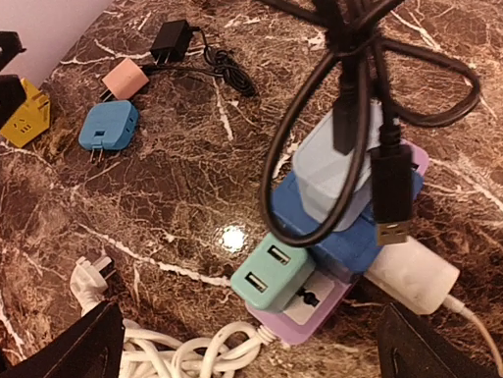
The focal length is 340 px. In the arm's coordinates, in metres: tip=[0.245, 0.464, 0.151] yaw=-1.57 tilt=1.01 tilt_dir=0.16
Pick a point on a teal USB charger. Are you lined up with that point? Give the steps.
Teal USB charger: at (270, 278)
Where the gripper would land if it went straight down: (298, 329)
Offset right in the picture ≈ -0.007 m
Offset up in the picture ≈ 0.025 m
Picture right, in the arm's axes = (cos(yaw), sin(yaw)) = (cos(-1.57), sin(-1.57)) = (0.001, -1.000)
Picture up, in the arm's axes = (-sin(yaw), cos(yaw)) = (1.000, 0.001)
Move = offset right × picture right + offset up × picture up = -0.007 × (0.001, -1.000) + 0.025 × (1.000, 0.001) = (0.025, 0.007) m
Goal = tip + move = (0.245, 0.464) + (0.025, 0.007) = (0.270, 0.471) m
Distance to move = √(0.025² + 0.007²) = 0.026 m
Lined up (within 0.02 m)? 0.026 ≥ 0.02, so no
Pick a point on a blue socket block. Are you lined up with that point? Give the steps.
Blue socket block: at (348, 251)
Where the gripper would land if it went straight down: (298, 329)
Offset right in the picture ≈ 0.032 m
Offset up in the picture ≈ 0.032 m
Picture right, in the arm's axes = (cos(yaw), sin(yaw)) = (cos(-1.57), sin(-1.57)) = (0.001, -1.000)
Picture up, in the arm's axes = (-sin(yaw), cos(yaw)) = (1.000, 0.001)
Move = offset right × picture right + offset up × picture up = 0.032 × (0.001, -1.000) + 0.032 × (1.000, 0.001) = (0.032, -0.032) m
Goal = tip + move = (0.245, 0.464) + (0.032, -0.032) = (0.277, 0.432) m
Distance to move = √(0.032² + (-0.032)²) = 0.045 m
Lined up (within 0.02 m)? 0.045 ≥ 0.02, so no
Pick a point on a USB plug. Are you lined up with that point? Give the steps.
USB plug: at (391, 163)
Where the gripper would land if it went straight down: (298, 329)
Offset right in the picture ≈ 0.048 m
Offset up in the picture ≈ 0.045 m
Picture right, in the arm's axes = (cos(yaw), sin(yaw)) = (cos(-1.57), sin(-1.57)) = (0.001, -1.000)
Picture up, in the arm's axes = (-sin(yaw), cos(yaw)) = (1.000, 0.001)
Move = offset right × picture right + offset up × picture up = 0.048 × (0.001, -1.000) + 0.045 × (1.000, 0.001) = (0.045, -0.048) m
Goal = tip + move = (0.245, 0.464) + (0.045, -0.048) = (0.290, 0.416) m
Distance to move = √(0.045² + (-0.048)²) = 0.066 m
Lined up (within 0.02 m)? 0.066 ≥ 0.02, so no
